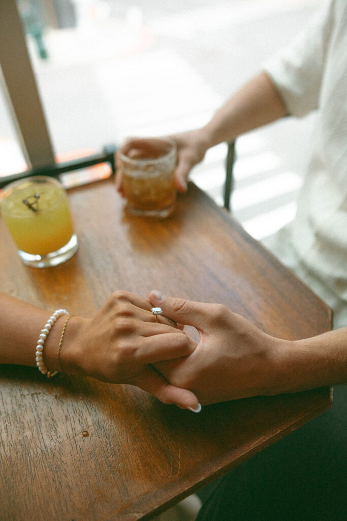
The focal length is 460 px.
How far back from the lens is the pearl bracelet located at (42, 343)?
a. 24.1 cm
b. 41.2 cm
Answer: b
